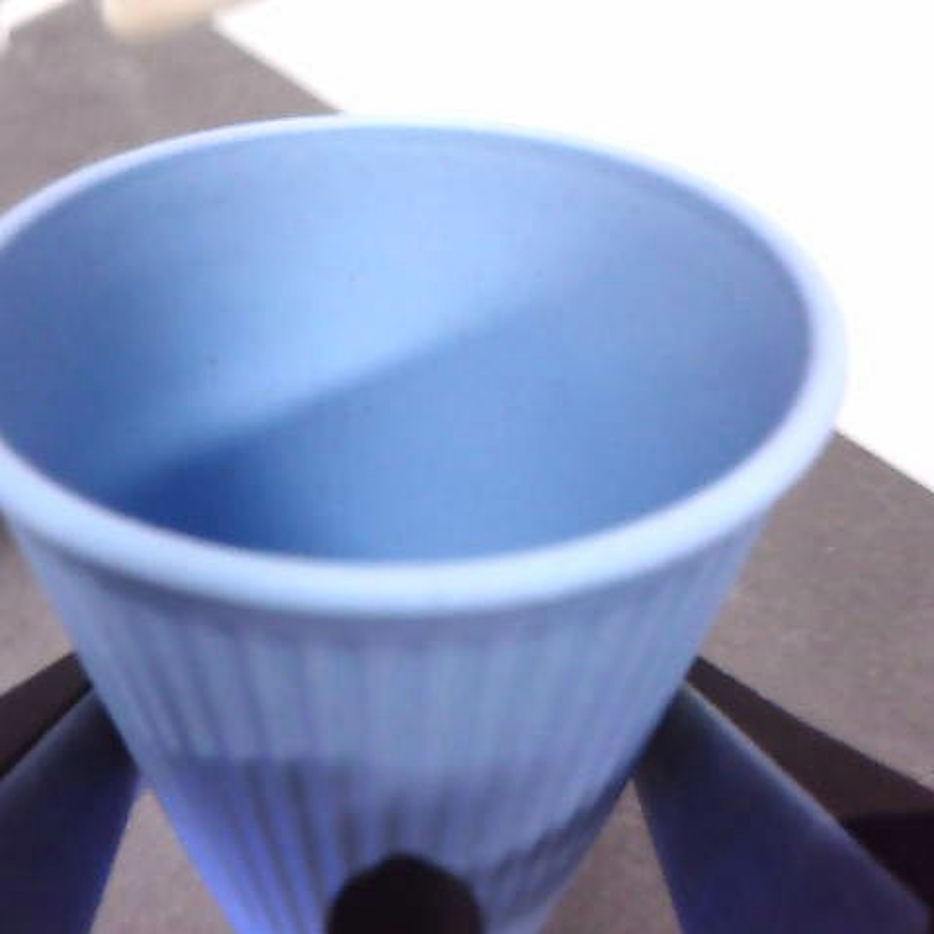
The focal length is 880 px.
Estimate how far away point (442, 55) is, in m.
0.780
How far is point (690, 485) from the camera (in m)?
0.094
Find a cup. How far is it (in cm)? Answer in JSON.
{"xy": [385, 438], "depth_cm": 12.4}
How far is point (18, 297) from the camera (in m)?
0.084
